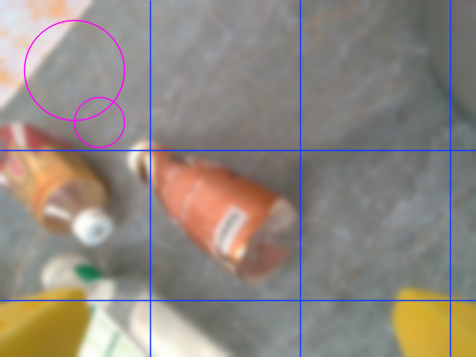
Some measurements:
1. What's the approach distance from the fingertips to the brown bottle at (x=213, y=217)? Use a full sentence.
The fingertips would draw level with the brown bottle at (x=213, y=217) after a forward move of 8.6 cm.
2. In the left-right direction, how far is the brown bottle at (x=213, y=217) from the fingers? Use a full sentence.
To be in line with the brown bottle at (x=213, y=217), the fingertips should slide 1.5 cm to the left.
